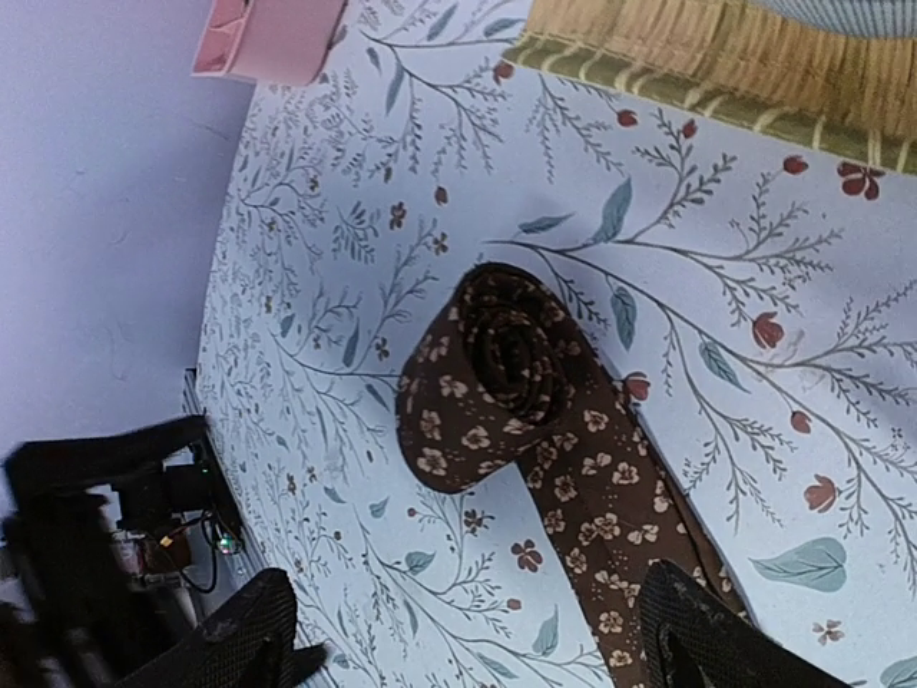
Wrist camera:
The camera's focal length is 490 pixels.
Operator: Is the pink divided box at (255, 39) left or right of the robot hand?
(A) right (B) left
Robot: B
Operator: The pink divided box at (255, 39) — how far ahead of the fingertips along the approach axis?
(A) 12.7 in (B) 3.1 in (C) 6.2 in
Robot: A
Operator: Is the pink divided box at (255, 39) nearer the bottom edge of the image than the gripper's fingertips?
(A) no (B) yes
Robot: A
